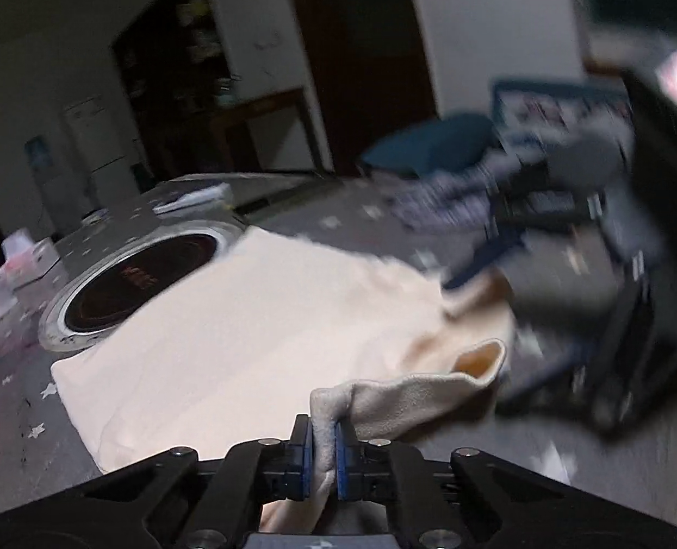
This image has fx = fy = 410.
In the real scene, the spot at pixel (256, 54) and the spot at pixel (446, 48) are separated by 1.49m, point to point.
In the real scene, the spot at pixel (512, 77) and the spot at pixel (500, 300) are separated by 1.69m, point to point.
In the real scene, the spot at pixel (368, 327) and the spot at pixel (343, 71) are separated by 2.47m, point to point.
